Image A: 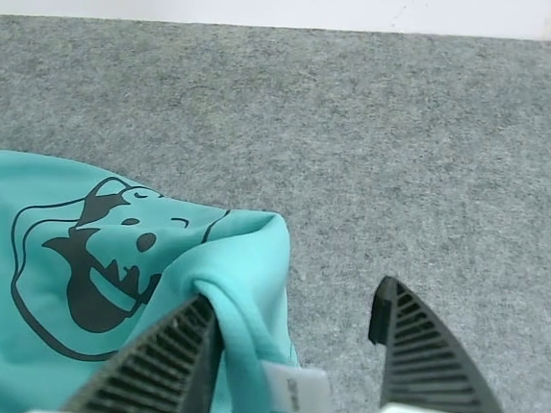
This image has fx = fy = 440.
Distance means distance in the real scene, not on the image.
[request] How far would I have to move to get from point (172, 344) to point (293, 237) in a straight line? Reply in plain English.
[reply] Best guess: 18.4 cm.
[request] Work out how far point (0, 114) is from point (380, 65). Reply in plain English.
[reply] Around 29.4 cm.
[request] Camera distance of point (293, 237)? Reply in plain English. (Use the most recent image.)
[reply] Somewhere near 27.7 cm.
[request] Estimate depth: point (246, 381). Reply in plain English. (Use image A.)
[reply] 11.6 cm or so.
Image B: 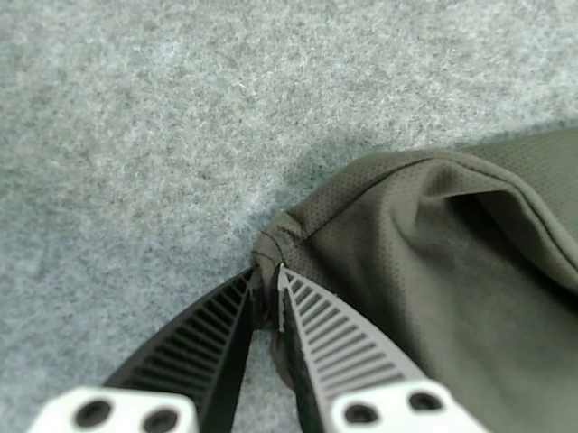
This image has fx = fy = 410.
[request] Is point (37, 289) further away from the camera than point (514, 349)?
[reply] yes
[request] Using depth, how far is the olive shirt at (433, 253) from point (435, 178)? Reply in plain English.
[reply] approx 2.7 cm
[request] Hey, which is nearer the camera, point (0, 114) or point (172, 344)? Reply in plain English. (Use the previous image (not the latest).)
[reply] The closer one is point (172, 344).
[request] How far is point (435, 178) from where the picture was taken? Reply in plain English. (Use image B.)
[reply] Looks like 13.8 cm.
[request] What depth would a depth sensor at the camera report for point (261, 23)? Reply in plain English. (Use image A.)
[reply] Looks like 37.4 cm.
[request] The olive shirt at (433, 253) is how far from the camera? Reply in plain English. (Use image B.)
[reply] I'd say 14.4 cm.
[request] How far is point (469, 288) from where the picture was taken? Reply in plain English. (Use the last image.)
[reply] It's about 14.6 cm away.
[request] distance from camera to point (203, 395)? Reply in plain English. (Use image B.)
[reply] Depth: 8.2 cm.
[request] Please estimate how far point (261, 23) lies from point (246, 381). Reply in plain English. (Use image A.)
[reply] roughly 32.8 cm
